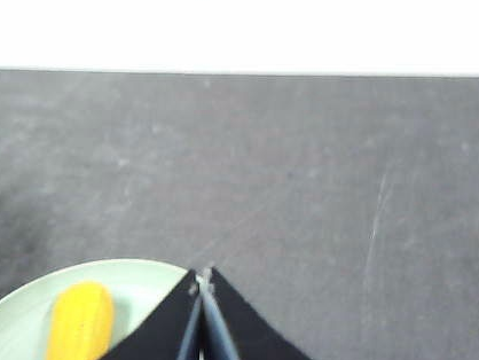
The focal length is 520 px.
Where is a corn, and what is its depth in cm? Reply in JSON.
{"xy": [79, 329], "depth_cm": 33.1}
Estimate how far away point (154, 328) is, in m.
0.096
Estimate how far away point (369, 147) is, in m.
0.583
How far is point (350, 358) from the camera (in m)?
0.348
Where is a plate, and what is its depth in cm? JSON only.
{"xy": [0, 338], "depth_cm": 36.6}
